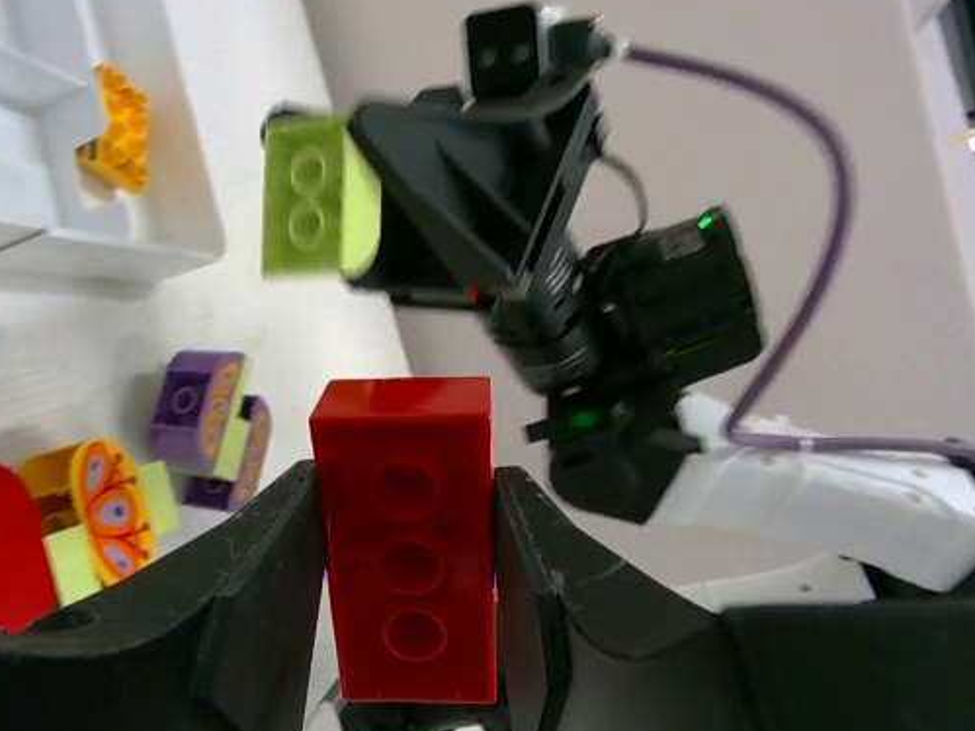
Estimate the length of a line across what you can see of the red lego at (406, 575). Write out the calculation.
Actual size ≈ 6.3 cm
Opposite edges: (400, 380), (410, 701)
Size in pixels = √((410 − 400)² + (701 − 380)²) = 321 px
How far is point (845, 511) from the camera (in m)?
0.398
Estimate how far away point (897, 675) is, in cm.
3.2
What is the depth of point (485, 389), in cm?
14.0
